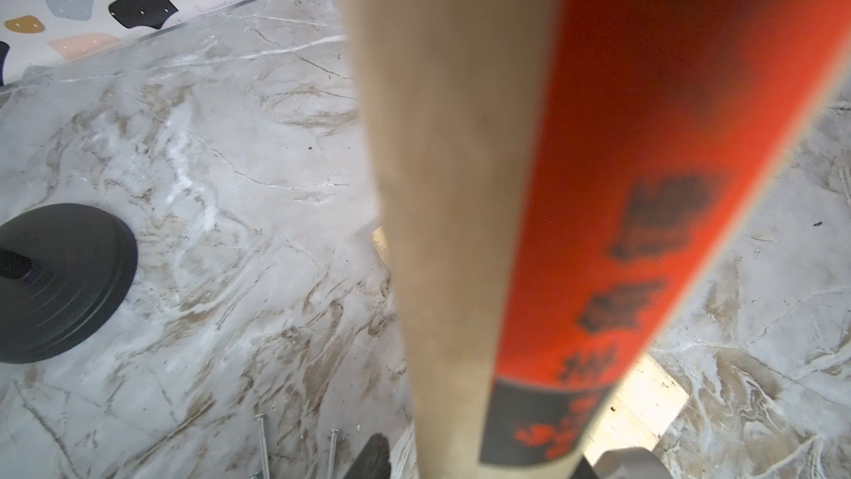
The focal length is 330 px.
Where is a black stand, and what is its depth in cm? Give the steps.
Location: (66, 247)
Opposite edges: (65, 203), (65, 350)
Size in pixels = 350 − 203 = 147 px
Real size ≈ 11.1 cm
Depth = focal length × real size / size in pixels = 330 × 11.1 / 147 = 24.9 cm
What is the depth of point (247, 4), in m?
0.366
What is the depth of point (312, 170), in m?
0.285
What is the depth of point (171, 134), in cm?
29.8
